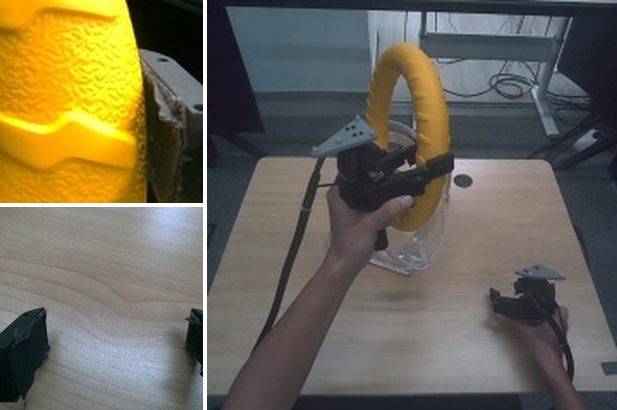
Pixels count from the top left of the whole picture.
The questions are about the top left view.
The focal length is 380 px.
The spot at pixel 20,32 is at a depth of 8 cm.
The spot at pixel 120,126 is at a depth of 9 cm.
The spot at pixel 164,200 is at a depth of 9 cm.
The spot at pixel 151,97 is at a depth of 10 cm.
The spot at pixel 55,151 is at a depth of 8 cm.
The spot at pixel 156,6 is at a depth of 115 cm.
